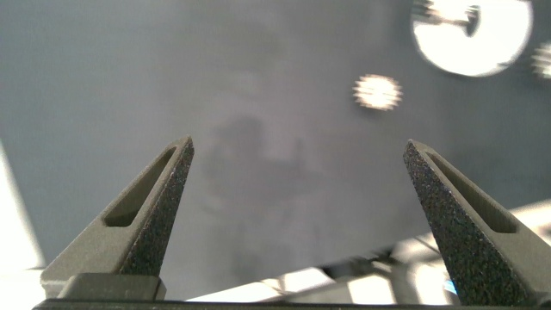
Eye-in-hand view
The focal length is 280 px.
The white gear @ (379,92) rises 25 millimeters from the tabletop.
